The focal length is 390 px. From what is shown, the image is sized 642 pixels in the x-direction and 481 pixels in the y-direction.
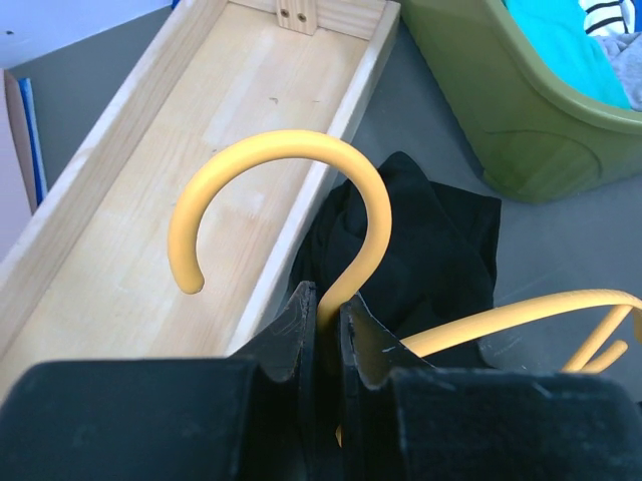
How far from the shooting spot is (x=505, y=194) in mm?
400

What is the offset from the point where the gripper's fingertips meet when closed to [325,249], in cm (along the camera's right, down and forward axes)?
(-0.1, -1.3, 17.5)

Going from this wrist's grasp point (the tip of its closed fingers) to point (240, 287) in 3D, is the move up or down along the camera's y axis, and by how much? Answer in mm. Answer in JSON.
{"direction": "down", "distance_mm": 25}

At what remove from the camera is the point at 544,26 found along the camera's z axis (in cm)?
33.7

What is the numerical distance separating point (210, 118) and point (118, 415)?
1.485ft

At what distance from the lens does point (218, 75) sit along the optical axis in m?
0.462

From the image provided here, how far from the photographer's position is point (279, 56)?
0.468 m

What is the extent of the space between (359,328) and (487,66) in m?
0.292

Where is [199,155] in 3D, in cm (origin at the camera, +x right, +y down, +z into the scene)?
(-13.9, -9.3, 42.6)

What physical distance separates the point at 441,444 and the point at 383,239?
81 millimetres

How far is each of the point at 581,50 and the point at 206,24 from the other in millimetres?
407

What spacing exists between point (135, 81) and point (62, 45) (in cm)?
18.2

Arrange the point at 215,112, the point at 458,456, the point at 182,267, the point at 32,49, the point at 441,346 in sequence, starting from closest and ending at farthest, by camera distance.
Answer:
the point at 458,456 → the point at 182,267 → the point at 441,346 → the point at 215,112 → the point at 32,49

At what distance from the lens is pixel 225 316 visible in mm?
368

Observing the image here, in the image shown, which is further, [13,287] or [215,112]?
[215,112]

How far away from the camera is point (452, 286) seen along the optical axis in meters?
0.322

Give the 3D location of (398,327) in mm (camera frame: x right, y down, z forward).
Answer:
(53, 63, 288)

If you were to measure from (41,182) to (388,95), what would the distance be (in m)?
0.398

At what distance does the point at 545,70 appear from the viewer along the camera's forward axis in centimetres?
25.0

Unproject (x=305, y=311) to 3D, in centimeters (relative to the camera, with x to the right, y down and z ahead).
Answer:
(-0.6, 2.0, 11.2)

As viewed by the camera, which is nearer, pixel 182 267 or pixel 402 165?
pixel 182 267

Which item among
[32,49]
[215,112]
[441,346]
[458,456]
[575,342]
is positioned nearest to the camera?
[458,456]

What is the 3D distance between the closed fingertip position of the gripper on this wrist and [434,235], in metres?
0.204

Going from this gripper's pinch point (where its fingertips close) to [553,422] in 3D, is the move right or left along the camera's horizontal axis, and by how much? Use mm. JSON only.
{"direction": "right", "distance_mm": 17}

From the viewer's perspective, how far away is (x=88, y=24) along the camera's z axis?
1.601 feet

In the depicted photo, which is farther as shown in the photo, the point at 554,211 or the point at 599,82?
the point at 554,211

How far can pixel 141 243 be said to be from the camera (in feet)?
1.298
